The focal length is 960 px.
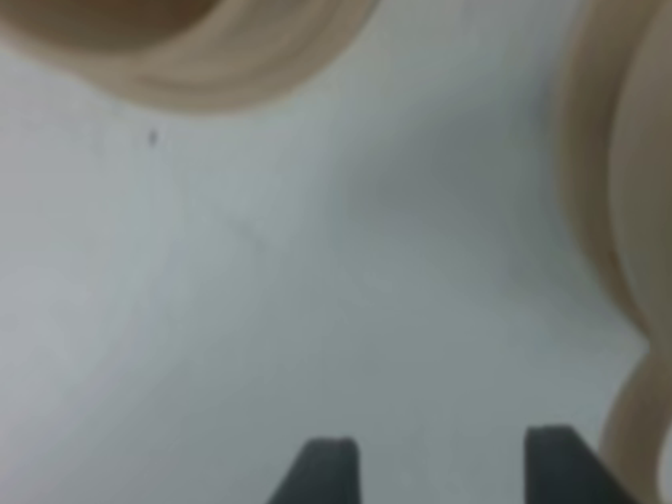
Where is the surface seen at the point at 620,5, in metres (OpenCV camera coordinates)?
(0.046, -0.040, 0.154)

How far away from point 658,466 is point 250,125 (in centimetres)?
10.0

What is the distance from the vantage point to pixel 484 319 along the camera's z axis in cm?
19.0

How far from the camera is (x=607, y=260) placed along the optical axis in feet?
0.557

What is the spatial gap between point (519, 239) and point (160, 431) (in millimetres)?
91

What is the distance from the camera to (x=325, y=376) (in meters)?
0.203

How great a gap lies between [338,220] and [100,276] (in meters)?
0.054

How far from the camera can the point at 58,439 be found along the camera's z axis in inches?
8.74

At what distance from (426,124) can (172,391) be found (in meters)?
0.082

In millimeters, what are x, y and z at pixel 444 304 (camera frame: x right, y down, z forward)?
(22, 11, 191)

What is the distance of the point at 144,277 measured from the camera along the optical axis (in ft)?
0.672

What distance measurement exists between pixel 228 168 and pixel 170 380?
0.051m

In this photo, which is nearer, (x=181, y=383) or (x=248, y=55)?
(x=248, y=55)

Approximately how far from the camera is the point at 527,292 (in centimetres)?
18.6

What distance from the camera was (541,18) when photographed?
0.546 feet

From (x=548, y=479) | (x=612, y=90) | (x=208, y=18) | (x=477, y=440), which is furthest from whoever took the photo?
(x=477, y=440)

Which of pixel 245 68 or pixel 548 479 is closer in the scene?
pixel 548 479

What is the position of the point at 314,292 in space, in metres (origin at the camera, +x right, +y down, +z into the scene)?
(-0.004, 0.008, 0.197)

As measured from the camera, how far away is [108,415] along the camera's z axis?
0.713 feet

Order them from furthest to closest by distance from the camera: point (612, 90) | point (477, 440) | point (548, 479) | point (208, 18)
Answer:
point (477, 440) > point (612, 90) > point (208, 18) > point (548, 479)

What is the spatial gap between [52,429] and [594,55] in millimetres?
143

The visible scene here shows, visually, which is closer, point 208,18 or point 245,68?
point 208,18

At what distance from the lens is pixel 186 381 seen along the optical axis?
210mm
